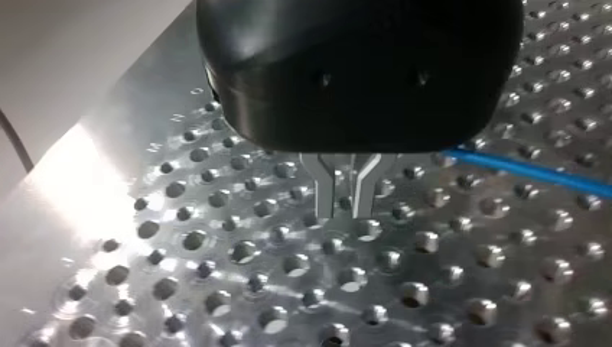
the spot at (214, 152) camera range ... 19 centimetres
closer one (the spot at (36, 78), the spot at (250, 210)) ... The spot at (250, 210)
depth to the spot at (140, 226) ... 17 centimetres
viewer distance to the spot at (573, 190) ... 16 centimetres
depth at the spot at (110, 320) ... 15 centimetres
